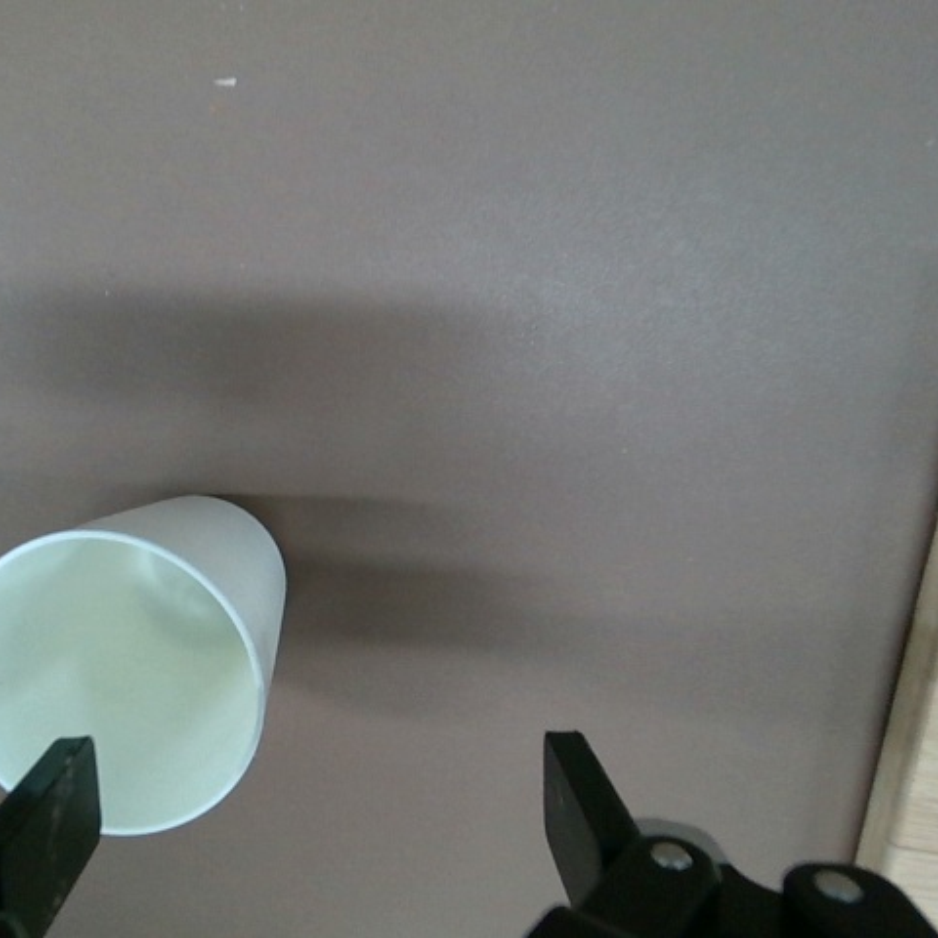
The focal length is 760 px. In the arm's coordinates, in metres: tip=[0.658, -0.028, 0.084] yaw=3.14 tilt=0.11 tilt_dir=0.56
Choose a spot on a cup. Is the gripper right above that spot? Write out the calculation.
Cup: at (124, 630)
Going straight down, the gripper lands at: (360, 604)
Gap right in the picture ≈ -0.073 m
Gap up in the picture ≈ -0.003 m
Picture right, in the arm's axes = (cos(yaw), sin(yaw)) = (cos(3.14), sin(3.14)) = (-1.000, 0.002)
Picture up, in the arm's axes = (-sin(yaw), cos(yaw)) = (-0.002, -1.000)
Move = gap right × picture right + gap up × picture up = -0.073 × (-1.000, 0.002) + (-0.003) × (-0.002, -1.000) = (0.073, 0.003) m
Goal = tip + move = (0.658, -0.028) + (0.073, 0.003) = (0.731, -0.025) m
Distance to move = √(0.073² + 0.003²) = 0.073 m
Lined up (within 0.02 m)? 0.073 ≥ 0.02, so no
